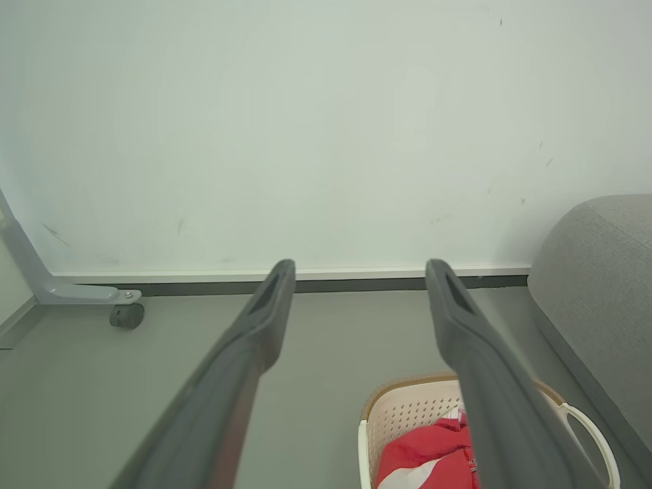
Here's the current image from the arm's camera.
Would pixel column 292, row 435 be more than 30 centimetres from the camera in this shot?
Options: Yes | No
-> Yes
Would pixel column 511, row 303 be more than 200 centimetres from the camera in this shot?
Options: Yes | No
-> No
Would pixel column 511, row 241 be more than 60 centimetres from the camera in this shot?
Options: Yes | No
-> Yes
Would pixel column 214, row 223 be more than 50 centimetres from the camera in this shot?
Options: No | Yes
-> Yes
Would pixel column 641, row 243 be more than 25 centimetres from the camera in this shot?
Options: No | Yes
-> Yes
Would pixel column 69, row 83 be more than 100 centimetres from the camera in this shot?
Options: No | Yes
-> No
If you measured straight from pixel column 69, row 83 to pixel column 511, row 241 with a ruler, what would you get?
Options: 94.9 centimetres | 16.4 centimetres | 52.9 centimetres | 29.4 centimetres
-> 94.9 centimetres
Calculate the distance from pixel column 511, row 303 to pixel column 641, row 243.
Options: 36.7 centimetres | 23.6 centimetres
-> 36.7 centimetres
